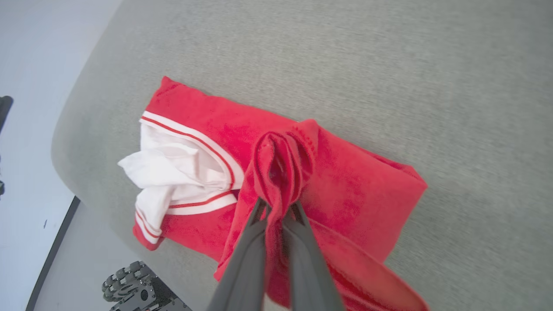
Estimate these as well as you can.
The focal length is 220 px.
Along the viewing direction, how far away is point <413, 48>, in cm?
Point <413, 48> sits about 19.5 cm away.
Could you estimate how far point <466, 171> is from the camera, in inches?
Depth: 6.3 in.
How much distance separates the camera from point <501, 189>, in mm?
Around 152 mm.
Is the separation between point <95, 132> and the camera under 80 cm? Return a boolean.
true
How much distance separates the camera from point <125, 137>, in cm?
Looks like 32.5 cm.
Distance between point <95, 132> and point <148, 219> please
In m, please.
The distance is about 0.256 m.
